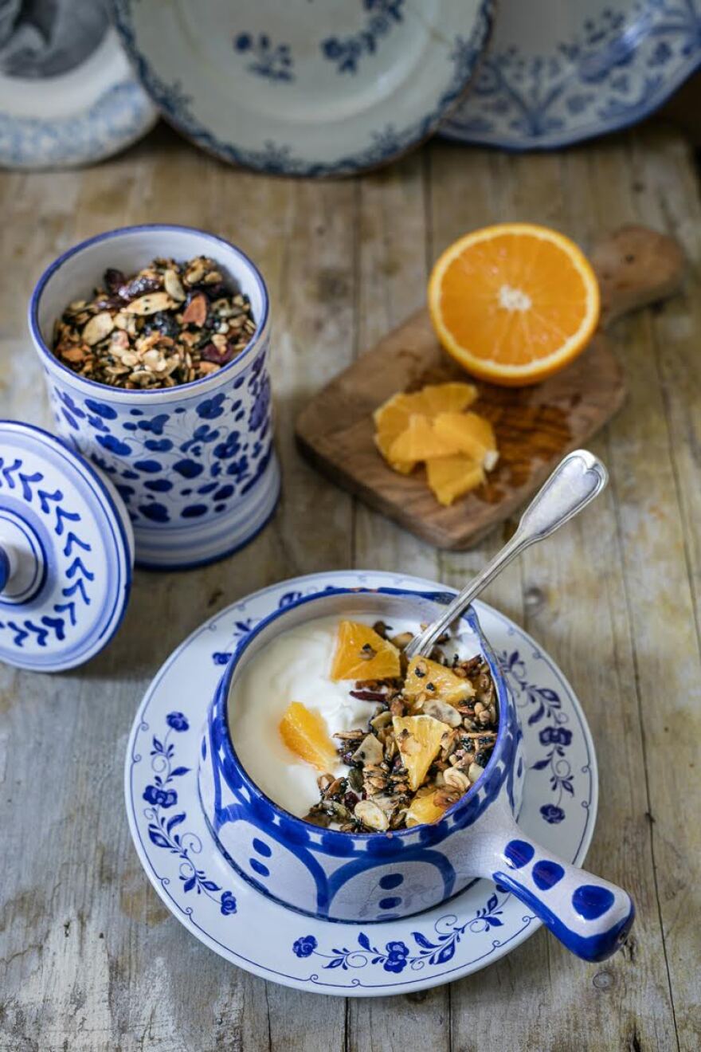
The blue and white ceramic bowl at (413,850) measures 13.1cm across.
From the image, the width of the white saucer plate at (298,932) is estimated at 19.7cm.
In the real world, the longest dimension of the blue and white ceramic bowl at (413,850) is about 18.6cm.
